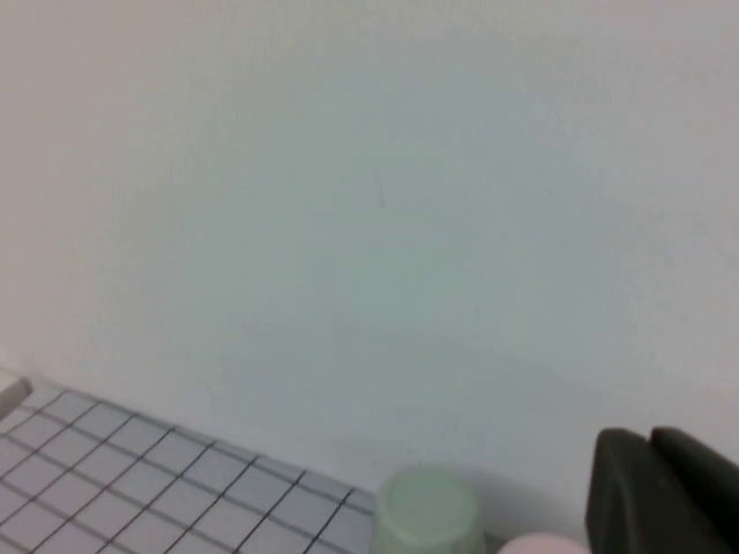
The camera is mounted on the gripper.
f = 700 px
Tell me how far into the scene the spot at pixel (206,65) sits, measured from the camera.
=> roughly 16.7 in
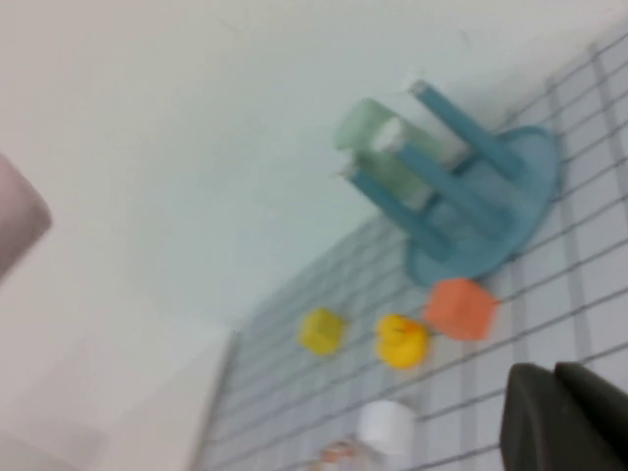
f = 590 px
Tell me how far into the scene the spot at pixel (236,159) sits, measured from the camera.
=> roughly 25.8 in
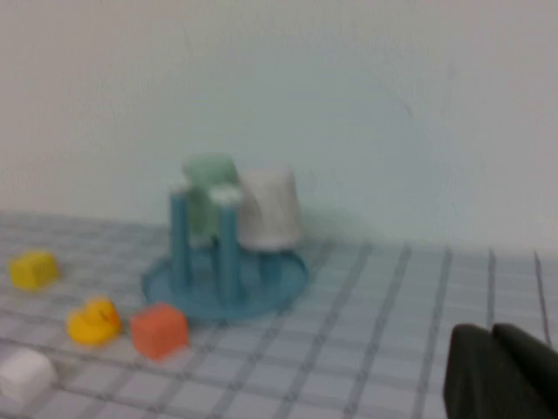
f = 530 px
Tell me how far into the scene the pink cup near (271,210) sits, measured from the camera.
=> roughly 18.5 in
